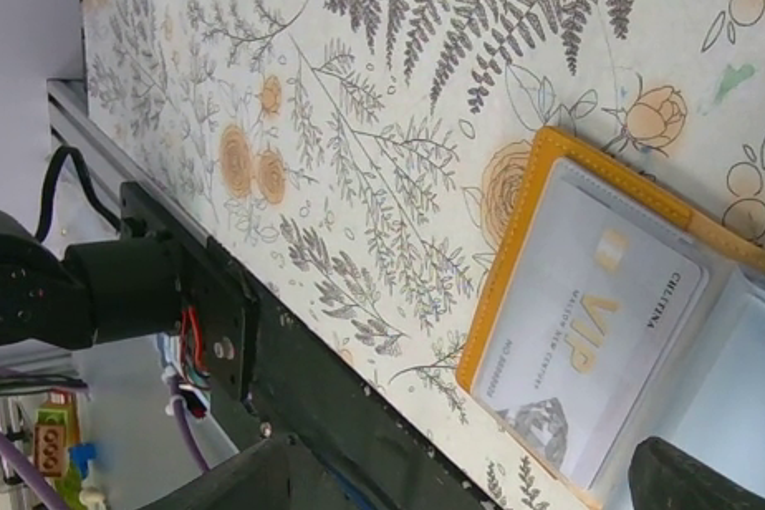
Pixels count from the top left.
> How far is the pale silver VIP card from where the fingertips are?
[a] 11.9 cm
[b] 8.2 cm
[b] 8.2 cm
